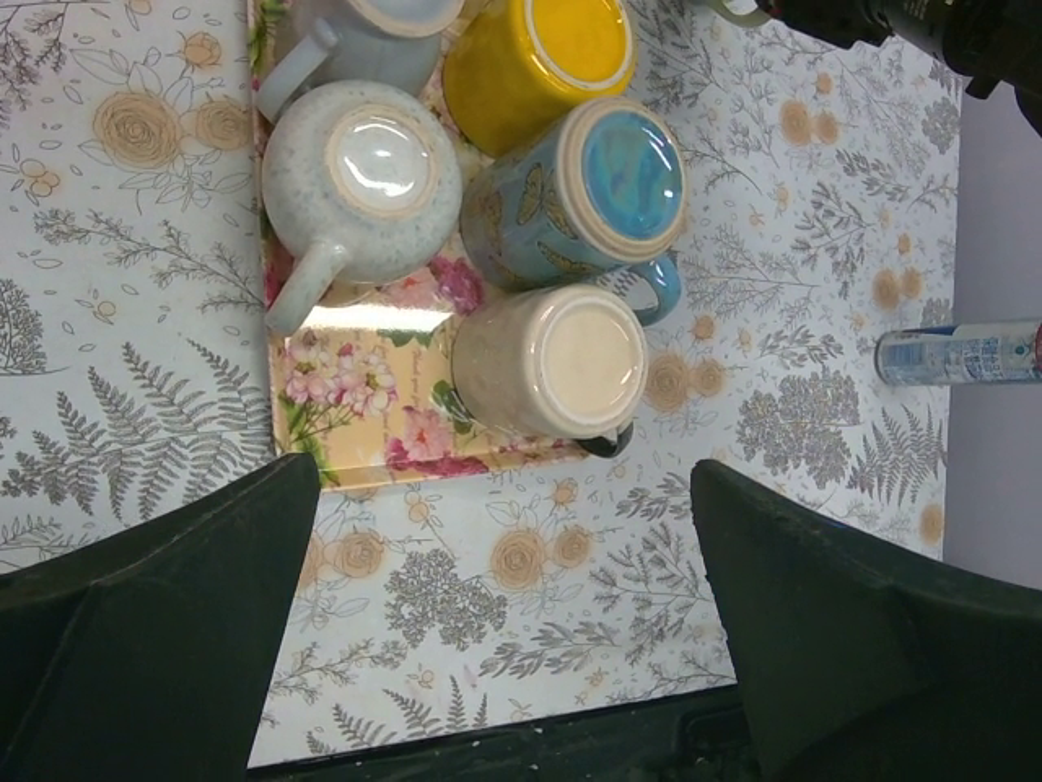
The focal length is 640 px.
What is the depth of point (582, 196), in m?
0.303
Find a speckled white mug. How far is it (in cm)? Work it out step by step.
Position in the image: (360, 175)
Opposite edges: (358, 81), (365, 285)
Apparent size = √((365 − 358)² + (285 − 81)²) = 204 px
Actual size ≈ 9.2 cm
Depth = focal length × actual size ÷ apparent size = 640 × 9.2 ÷ 204 = 28.9 cm
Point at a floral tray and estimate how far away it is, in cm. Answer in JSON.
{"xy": [363, 398], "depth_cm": 37.2}
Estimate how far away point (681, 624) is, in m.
0.486
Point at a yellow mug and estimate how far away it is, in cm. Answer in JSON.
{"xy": [529, 61], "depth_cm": 32.7}
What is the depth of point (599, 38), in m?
0.345
